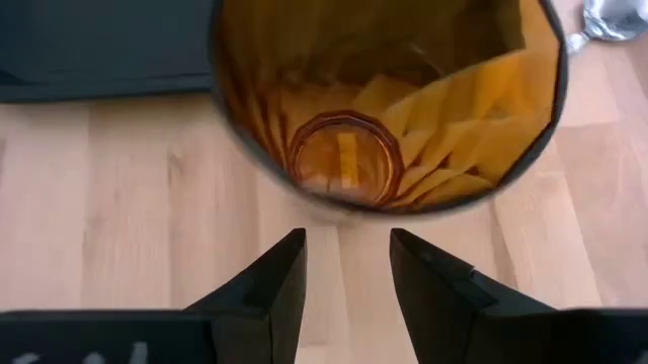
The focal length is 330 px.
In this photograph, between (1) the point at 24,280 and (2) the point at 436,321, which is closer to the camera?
(2) the point at 436,321

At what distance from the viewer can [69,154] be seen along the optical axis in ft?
0.604

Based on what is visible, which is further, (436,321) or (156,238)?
(156,238)

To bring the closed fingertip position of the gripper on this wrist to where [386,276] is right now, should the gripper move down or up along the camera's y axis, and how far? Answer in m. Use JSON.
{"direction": "down", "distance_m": 0.031}

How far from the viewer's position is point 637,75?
209mm

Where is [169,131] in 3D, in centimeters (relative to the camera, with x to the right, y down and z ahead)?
(-8.8, -3.1, 18.9)

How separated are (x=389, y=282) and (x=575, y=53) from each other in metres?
0.193

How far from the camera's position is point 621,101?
0.672ft

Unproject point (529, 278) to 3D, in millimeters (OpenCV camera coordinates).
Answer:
(115, 52, 180)

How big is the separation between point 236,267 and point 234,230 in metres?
0.020

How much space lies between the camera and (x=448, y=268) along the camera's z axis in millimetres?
75

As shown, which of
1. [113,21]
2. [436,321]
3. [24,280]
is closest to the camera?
[436,321]

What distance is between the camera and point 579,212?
7.45 inches

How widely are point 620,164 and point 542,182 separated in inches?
2.04

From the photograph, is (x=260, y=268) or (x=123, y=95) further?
(x=123, y=95)

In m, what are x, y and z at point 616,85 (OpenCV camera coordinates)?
(0.189, -0.064, 0.207)

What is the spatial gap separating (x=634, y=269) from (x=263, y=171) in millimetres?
217

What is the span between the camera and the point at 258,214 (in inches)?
7.15

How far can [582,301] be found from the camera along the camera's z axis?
17.9 cm

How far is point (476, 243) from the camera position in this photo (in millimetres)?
183

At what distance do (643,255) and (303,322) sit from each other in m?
0.196

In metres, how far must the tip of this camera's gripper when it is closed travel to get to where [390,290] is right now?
0.081

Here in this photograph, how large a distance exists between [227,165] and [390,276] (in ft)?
0.360

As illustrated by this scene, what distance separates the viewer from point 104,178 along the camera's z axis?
0.182m

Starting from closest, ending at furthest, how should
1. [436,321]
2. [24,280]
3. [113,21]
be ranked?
[436,321]
[24,280]
[113,21]

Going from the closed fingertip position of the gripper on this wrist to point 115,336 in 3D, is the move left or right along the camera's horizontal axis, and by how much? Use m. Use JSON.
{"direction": "left", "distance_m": 0.032}

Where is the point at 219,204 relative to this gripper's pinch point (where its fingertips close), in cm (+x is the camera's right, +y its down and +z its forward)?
(-6.7, -0.7, 7.3)
